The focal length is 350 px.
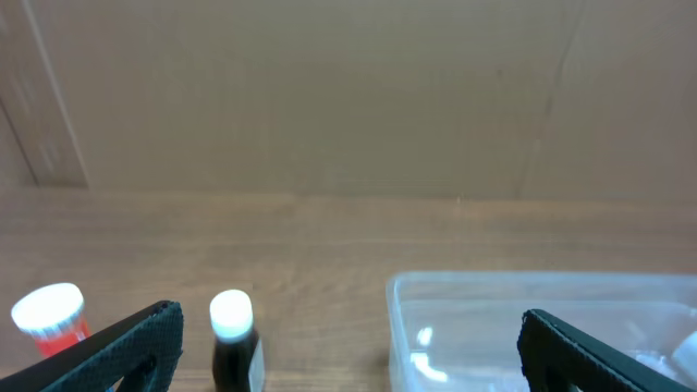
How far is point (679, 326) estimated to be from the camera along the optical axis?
1.159ft

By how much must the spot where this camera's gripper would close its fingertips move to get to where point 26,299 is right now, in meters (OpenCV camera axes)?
(-0.204, 0.032, 0.127)

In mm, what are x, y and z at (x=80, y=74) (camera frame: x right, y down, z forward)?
(-417, -189, 540)

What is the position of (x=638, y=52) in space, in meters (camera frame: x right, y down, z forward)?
(0.462, -0.231, 0.561)

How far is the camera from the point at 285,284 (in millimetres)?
448

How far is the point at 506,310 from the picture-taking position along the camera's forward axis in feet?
1.120

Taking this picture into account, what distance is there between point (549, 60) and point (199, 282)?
24.18 inches

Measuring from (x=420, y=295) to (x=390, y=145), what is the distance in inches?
13.59

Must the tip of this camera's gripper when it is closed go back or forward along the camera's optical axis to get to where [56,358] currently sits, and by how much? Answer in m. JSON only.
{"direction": "back", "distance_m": 0.033}

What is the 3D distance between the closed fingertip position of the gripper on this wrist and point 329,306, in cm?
33.9

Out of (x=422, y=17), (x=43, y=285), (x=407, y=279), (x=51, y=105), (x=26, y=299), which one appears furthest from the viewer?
(x=51, y=105)

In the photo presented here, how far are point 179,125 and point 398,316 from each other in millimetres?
495

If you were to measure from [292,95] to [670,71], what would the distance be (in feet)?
2.039

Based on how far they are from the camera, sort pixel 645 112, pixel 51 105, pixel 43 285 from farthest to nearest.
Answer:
pixel 645 112, pixel 51 105, pixel 43 285

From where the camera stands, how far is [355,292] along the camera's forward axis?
44.2 cm

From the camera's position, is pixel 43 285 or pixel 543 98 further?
pixel 543 98

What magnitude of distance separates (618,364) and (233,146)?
61.0cm

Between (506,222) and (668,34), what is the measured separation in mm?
379

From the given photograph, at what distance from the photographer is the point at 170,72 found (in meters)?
0.545

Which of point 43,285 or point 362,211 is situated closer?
point 43,285

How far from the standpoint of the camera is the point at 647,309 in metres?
0.345

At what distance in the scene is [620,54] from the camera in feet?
1.842

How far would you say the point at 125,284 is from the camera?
0.431 metres

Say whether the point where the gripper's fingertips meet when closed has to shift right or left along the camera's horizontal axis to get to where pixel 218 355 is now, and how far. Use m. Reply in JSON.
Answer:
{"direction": "left", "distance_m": 0.099}

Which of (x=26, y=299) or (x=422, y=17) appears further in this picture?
(x=422, y=17)

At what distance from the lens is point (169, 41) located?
1.719ft

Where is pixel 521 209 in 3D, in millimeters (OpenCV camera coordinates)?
(318, 23, 656)
